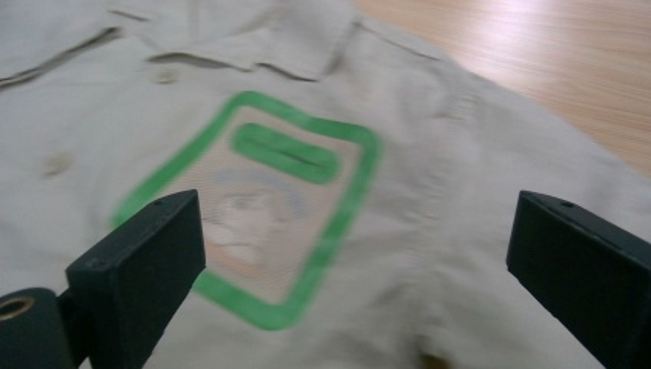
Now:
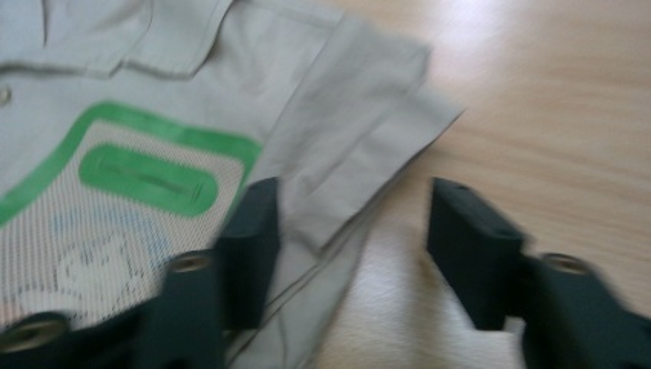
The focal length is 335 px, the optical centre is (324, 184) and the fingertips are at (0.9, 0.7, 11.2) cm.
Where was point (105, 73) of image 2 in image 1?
[247, 68]
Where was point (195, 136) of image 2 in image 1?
[322, 124]
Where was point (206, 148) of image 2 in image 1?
[330, 135]
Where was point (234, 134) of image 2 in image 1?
[352, 127]
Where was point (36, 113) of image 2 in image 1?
[195, 93]
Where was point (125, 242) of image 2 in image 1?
[269, 197]
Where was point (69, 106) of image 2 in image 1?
[221, 91]
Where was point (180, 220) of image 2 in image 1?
[312, 186]
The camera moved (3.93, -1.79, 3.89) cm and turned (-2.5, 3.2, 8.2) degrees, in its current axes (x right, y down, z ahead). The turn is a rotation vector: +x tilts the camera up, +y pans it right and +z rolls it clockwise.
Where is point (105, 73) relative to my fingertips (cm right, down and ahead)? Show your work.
In image 1: (247, 68)
Lens distortion: small
Corrected for the turn = (247, 68) rotated by (2.5, -3.2, -8.2) degrees = (208, 63)
Shift in x = 208 - 105 = 103 px
Pixels from centre = 208 - 324 = -116 px
Depth = (focal length * move right - pixels from centre * move ahead) / shift = (335 * 3.93 - (-116) * 3.89) / 103 = (1316.55 - (-451.24)) / 103 = 1767.79 / 103 = 17.2 cm
Right of the camera ≈ -11.4 cm
Down from the camera ≈ -5.8 cm
From the fingertips = (right, down, depth) - fingertips = (-11.4, -5.8, 17.2) - (0.9, 0.7, 11.2) = (-12.3, -6.5, 6.0) cm
Between the fingers? no
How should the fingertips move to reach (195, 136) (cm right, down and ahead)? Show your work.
In image 1: (322, 124)
Lens distortion: small
Corrected for the turn = (322, 124) rotated by (2.5, -3.2, -8.2) degrees = (294, 111)
Shift in x = 294 - 195 = 99 px
Pixels from centre = 294 - 324 = -30 px
Depth = (focal length * move right - pixels from centre * move ahead) / shift = (335 * 3.93 - (-30) * 3.89) / 99 = (1316.55 - (-116.7)) / 99 = 1433.25 / 99 = 14.5 cm
Right of the camera = (x - centre x) * depth / focal length = (195 - 324) * 14.5 / 335 = -5.6 cm
Down from the camera = (y - centre y) * depth / focal length = (136 - 184) * 14.5 / 335 = -2.1 cm
From the fingertips = (right, down, depth) - fingertips = (-5.6, -2.1, 14.5) - (0.9, 0.7, 11.2) = (-6.5, -2.8, 3.3) cm
Between the fingers? no
